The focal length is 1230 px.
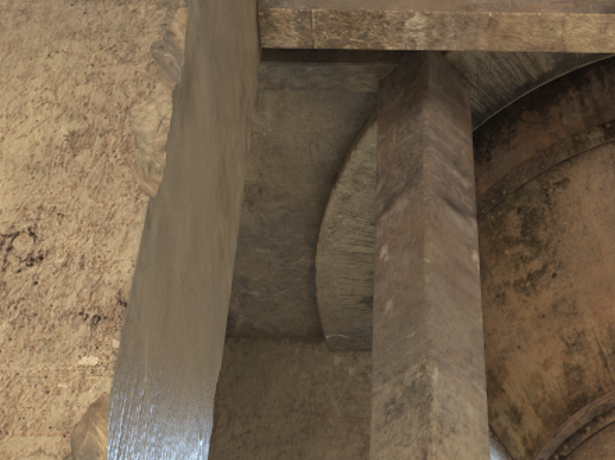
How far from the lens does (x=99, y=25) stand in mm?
3430

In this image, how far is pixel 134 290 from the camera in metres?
2.72

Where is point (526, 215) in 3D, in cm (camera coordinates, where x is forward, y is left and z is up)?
(591, -105, 7)

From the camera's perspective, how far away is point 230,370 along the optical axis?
7.26 m

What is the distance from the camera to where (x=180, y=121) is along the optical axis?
3342 millimetres

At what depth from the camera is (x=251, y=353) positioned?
7.35 metres

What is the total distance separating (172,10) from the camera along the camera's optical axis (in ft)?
11.4

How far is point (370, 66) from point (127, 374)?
359cm

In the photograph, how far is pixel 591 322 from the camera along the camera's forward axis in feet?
18.2

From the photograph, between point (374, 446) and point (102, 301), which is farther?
point (374, 446)

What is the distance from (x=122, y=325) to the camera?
8.53 ft

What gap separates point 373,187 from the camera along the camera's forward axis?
6503 mm

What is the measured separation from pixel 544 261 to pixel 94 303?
3506mm

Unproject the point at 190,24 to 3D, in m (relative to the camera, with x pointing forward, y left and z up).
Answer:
(3.53, 0.31, 0.55)

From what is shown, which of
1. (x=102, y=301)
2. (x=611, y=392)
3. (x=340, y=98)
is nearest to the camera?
(x=102, y=301)

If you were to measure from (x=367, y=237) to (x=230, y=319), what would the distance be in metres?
1.11

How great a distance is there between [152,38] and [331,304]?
3.85 meters

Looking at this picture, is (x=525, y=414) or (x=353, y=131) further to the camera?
(x=353, y=131)

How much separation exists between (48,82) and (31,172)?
35cm

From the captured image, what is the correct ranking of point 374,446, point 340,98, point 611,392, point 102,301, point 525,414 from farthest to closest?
point 340,98, point 525,414, point 611,392, point 374,446, point 102,301

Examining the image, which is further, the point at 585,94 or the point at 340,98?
the point at 340,98

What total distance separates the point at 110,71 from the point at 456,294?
6.42ft

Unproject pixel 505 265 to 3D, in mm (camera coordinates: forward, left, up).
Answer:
(5952, -959, -166)
